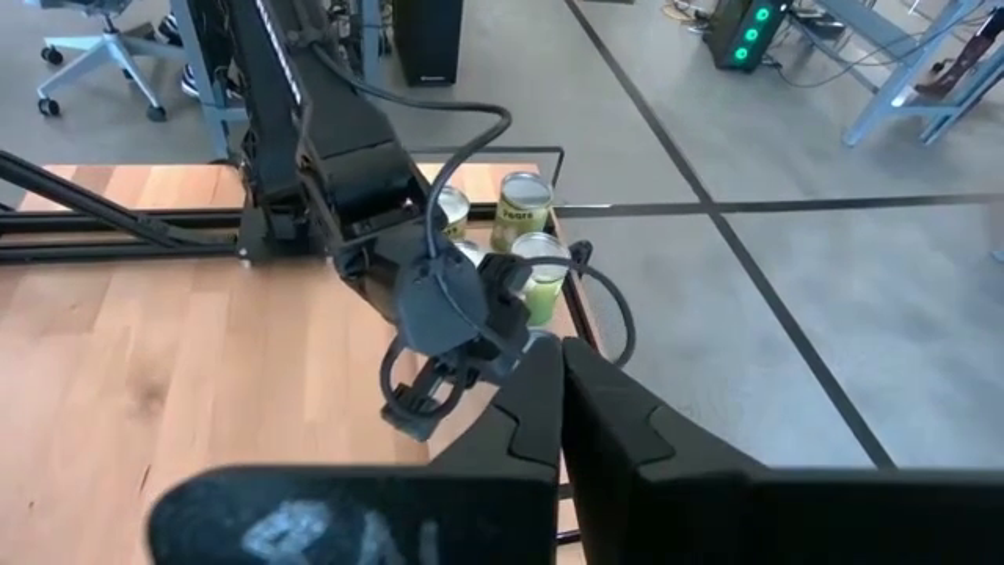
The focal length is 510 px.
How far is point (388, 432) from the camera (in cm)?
55.8
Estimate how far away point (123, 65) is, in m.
2.21
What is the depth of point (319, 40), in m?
0.35
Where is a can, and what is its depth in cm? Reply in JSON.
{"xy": [521, 211], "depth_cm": 62.8}
